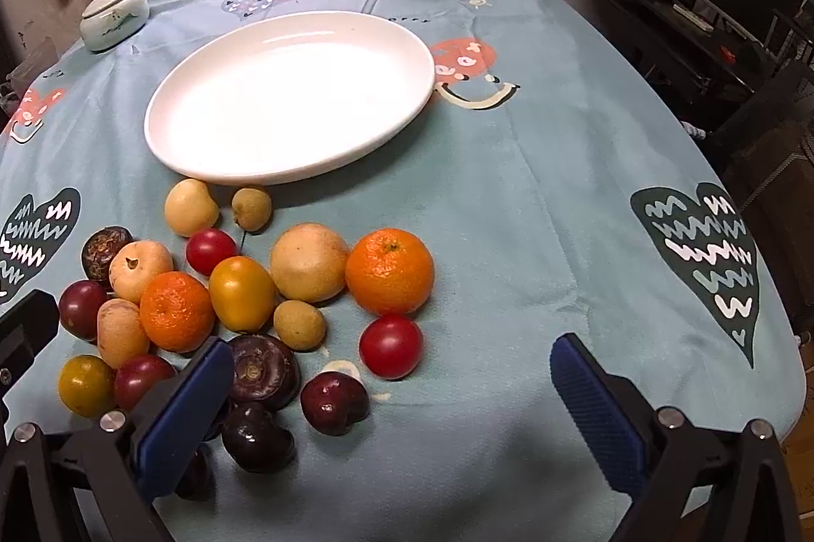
the red tomato est. width: 1.2 inches
depth at the red tomato: 6.8 inches
